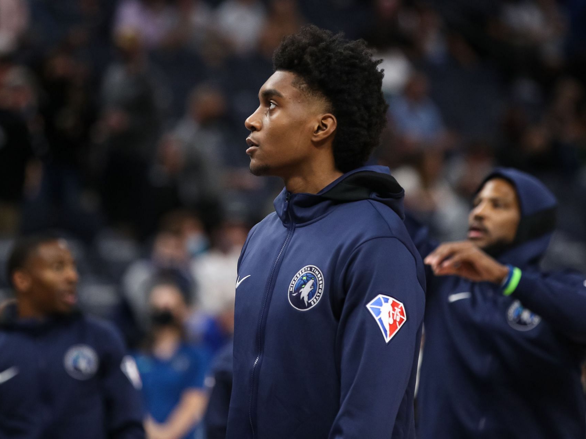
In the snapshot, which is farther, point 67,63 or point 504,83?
point 504,83

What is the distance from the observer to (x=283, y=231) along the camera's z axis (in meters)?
5.53

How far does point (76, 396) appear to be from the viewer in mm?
8809

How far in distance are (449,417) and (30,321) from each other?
7.93 ft

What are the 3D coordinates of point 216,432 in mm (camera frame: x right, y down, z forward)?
(-404, 1120, 9150)

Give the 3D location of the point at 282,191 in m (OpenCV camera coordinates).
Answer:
(-0.03, -0.09, 5.78)

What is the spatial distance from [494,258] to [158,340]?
5.97 meters

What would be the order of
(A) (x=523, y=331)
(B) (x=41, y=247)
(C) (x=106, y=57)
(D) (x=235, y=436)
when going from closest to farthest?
(D) (x=235, y=436) → (A) (x=523, y=331) → (B) (x=41, y=247) → (C) (x=106, y=57)

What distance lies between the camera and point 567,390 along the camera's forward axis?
25.8 feet

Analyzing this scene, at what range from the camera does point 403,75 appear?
25713mm

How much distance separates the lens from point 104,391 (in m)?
8.98

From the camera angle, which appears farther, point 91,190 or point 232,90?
point 232,90

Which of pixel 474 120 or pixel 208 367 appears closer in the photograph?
pixel 208 367

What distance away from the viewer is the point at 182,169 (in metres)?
20.5

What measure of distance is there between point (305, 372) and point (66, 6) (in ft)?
67.0

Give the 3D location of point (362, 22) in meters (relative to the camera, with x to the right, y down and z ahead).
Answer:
(1.15, -3.25, 28.65)

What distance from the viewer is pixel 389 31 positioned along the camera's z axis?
86.7 feet

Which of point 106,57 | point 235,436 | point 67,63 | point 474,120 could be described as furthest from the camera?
point 474,120

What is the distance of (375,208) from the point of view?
17.2 ft

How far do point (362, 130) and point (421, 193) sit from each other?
15.7 meters

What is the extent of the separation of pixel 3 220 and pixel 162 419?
16.8 feet

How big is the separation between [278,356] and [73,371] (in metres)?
3.95

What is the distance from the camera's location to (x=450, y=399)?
7.98m
